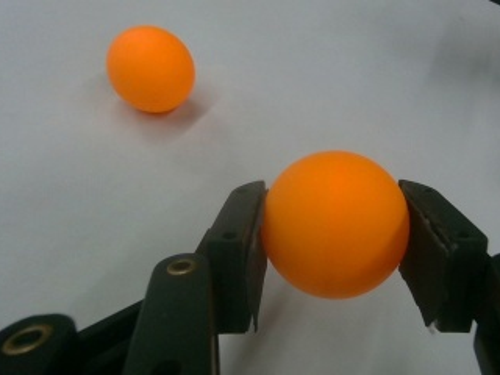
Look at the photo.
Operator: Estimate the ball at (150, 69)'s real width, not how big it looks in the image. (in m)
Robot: 0.038 m
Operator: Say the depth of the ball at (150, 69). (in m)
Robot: 0.151 m
